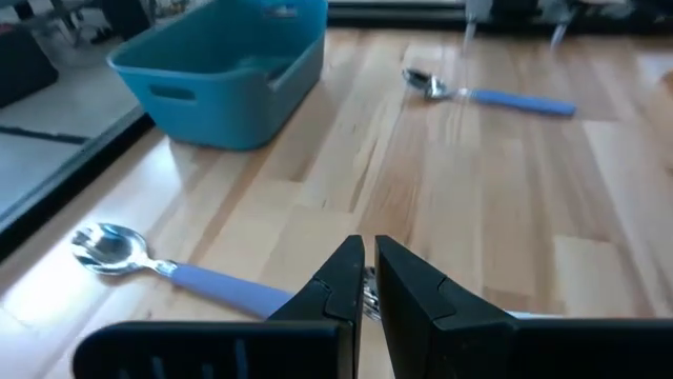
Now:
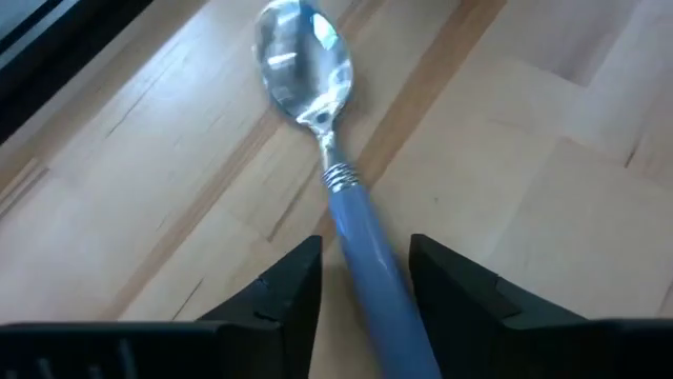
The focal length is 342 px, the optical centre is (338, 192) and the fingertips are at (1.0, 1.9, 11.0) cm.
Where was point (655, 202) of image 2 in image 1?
[335, 219]
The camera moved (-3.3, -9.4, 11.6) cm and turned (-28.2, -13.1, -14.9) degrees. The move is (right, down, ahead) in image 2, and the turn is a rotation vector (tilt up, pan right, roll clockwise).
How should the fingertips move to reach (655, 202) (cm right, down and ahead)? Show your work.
Match in image 1: (335, 219)
Lens distortion: small
Corrected for the turn = (335, 219) rotated by (28.2, 13.1, 14.9) degrees = (435, 51)
Shift in x = 435 - 655 = -220 px
Pixels from centre = 435 - 338 = 97 px
Depth = (focal length × move right - pixels from centre × move ahead) / shift = (342 × (-3.3) - 97 × 11.6) / (-220) = (-1128.6 - 1125.2) / (-220) = -2253.8 / (-220) = 10.2 cm
Right of the camera ≈ 9.6 cm
Down from the camera ≈ 0.3 cm
Offset = (right, down, depth) - fingertips = (9.6, 0.3, 10.2) - (1.0, 1.9, 11.0) = (8.6, -1.6, -0.8) cm
Would the fingertips close on that exact spot? no
